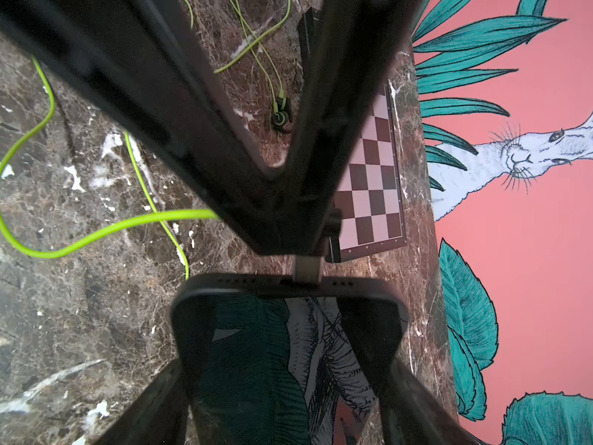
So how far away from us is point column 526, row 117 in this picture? About 0.42 m.
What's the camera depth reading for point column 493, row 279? About 0.47 m.
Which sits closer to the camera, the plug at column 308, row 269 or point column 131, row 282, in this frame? The plug at column 308, row 269.
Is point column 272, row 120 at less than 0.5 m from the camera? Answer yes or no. Yes.
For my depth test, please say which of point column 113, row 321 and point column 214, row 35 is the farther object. Point column 214, row 35.
